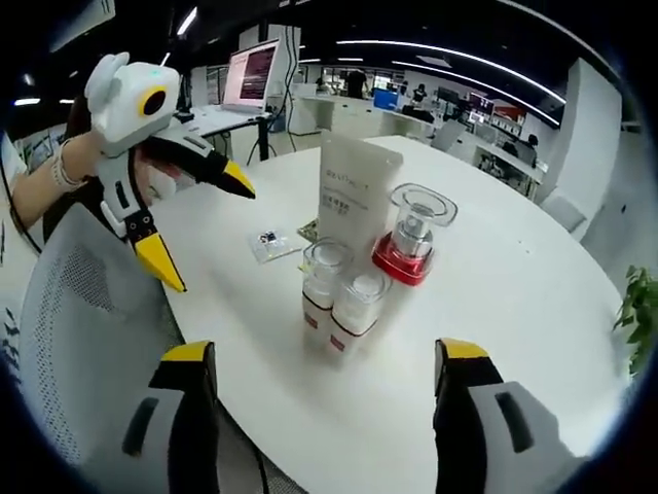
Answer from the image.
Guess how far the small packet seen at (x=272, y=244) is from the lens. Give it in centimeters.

32.0 cm.

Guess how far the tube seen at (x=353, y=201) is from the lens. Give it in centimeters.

13.5 cm.

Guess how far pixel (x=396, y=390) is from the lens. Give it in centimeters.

17.5 cm.

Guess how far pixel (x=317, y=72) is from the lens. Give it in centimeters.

392.2 cm.

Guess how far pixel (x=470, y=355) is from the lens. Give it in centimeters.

7.2 cm.

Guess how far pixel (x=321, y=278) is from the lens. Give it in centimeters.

13.8 cm.

